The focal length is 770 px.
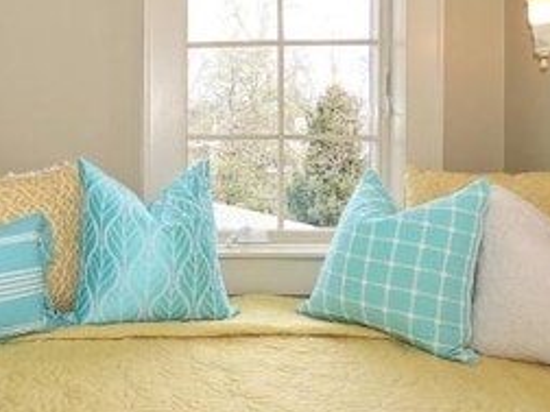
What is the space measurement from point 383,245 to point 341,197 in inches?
30.8

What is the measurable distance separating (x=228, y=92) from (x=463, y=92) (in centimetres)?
82

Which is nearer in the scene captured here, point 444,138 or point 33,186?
point 33,186

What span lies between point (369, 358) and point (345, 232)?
409 mm

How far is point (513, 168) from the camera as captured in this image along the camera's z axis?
2746mm

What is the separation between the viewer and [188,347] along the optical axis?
6.33 feet

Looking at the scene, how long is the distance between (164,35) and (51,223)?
2.73ft

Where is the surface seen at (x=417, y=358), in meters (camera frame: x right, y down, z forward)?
(0.33, 0.35, 1.91)

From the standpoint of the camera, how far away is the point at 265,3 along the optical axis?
2.75 metres

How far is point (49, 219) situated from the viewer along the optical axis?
2.08 metres

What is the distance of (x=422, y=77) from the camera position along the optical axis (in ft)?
8.96

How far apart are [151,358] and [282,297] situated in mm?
809

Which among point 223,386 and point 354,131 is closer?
point 223,386

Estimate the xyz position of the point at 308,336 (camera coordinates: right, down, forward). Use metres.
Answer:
(0.08, 0.33, 2.06)

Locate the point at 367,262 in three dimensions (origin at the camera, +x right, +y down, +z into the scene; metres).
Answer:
(0.23, 0.14, 2.08)

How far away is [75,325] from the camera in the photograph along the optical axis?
79.2 inches

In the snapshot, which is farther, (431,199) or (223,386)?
(431,199)

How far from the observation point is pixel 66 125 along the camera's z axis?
2564 mm

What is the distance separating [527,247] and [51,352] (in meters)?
1.17

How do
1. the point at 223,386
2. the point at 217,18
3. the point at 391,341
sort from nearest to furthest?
the point at 223,386, the point at 391,341, the point at 217,18

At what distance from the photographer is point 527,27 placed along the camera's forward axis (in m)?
2.63

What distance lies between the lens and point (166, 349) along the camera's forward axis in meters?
1.90

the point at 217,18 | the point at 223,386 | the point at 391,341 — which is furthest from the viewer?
the point at 217,18
